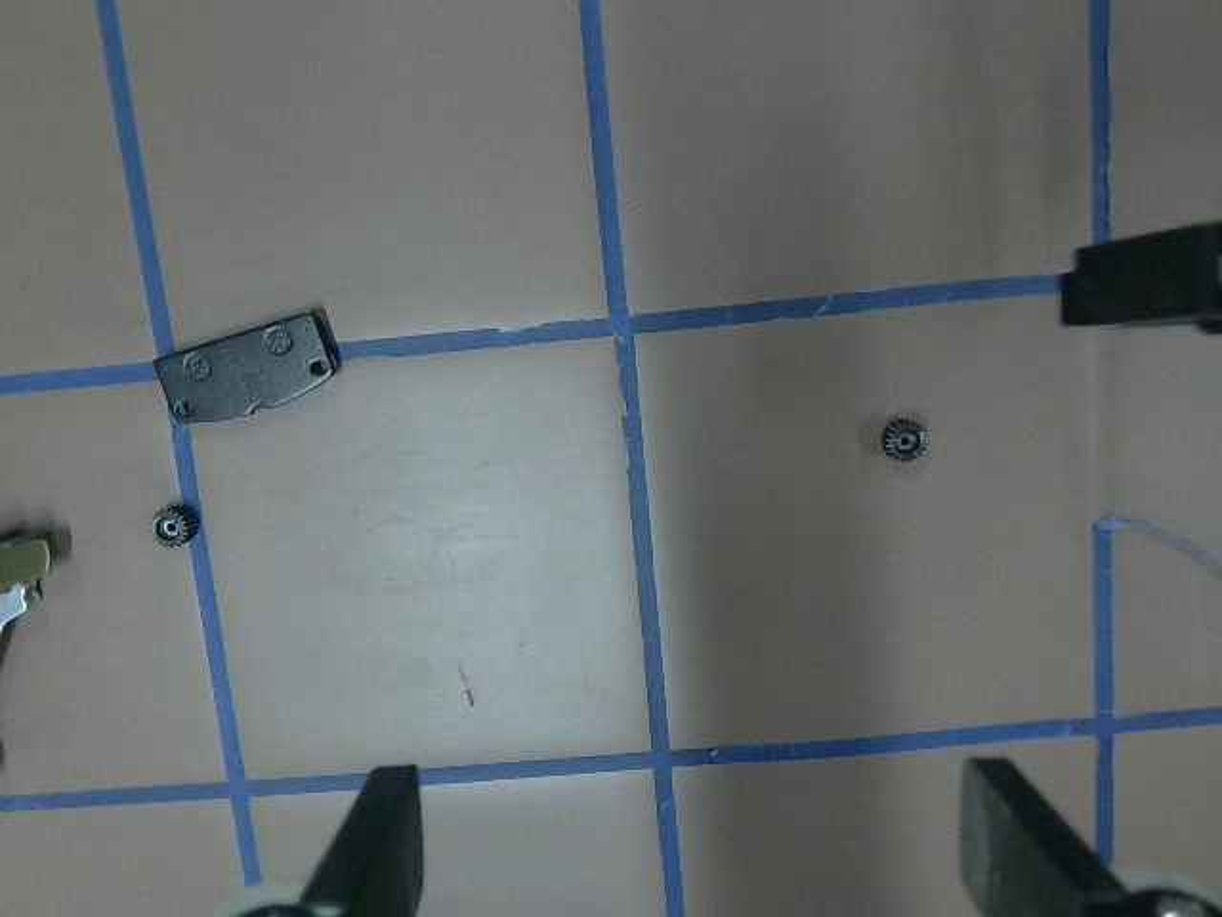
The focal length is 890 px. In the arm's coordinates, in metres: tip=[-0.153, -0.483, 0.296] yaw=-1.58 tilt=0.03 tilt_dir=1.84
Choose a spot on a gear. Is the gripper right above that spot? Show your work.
Gear: pixel (176, 524)
Spot straight below the gripper: (659, 499)
Gap right in the image ≈ -0.256 m
Gap up in the image ≈ -0.007 m
Image right, in the arm's axes = (cos(yaw), sin(yaw)) = (cos(-1.58), sin(-1.58)) = (-0.009, -1.000)
Image up, in the arm's axes = (-sin(yaw), cos(yaw)) = (1.000, -0.009)
Move = gap right × image right + gap up × image up = -0.256 × (-0.009, -1.000) + (-0.007) × (1.000, -0.009) = (-0.005, 0.256) m
New position = tip + move = (-0.153, -0.483) + (-0.005, 0.256) = (-0.158, -0.227) m
Distance to move = √((-0.005)² + 0.256²) = 0.256 m
Lined up (within 0.02 m)? 0.256 ≥ 0.02, so no
